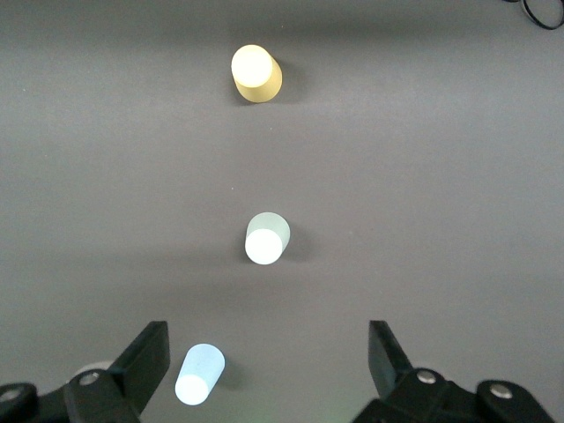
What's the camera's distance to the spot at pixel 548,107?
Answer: 21.2 inches, roughly.
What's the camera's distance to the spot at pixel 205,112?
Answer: 22.2 inches, roughly.
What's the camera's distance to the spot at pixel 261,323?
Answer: 24.8 inches, roughly.
